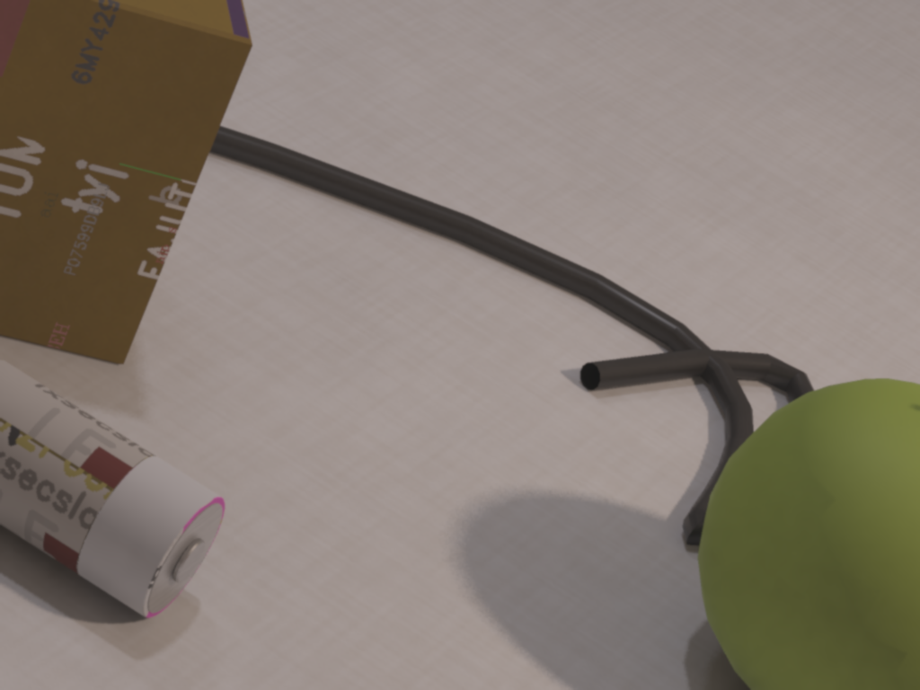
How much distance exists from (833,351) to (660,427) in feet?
0.27

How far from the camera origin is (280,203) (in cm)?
79.8

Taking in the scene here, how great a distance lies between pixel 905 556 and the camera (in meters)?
0.66

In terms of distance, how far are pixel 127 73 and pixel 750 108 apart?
12.16 inches

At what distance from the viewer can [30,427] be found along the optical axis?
25.03 inches

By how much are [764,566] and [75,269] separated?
0.15 meters

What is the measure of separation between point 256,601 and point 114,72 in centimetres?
10.6

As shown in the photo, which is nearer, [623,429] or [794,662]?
[794,662]

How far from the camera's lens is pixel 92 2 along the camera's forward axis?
666 mm

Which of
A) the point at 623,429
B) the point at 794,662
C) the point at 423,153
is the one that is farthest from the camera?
the point at 423,153

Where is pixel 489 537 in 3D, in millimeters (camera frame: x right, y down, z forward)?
(6, 39, 712)

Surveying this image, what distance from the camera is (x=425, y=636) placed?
0.67 meters

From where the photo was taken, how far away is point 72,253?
0.70 meters

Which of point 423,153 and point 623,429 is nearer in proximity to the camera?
point 623,429

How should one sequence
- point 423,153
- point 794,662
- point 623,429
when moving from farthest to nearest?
point 423,153, point 623,429, point 794,662

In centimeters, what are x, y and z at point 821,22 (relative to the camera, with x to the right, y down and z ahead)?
(10.6, -9.4, 102.2)

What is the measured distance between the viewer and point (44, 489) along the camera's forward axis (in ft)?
2.08

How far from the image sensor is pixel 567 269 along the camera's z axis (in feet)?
2.67

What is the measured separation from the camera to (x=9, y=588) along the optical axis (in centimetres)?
63.4

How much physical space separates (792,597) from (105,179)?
0.516 ft

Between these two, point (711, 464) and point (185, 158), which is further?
point (711, 464)

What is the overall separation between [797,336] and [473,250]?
85 mm

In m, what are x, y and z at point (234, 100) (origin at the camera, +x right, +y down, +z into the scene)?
(-0.054, -0.058, 0.833)
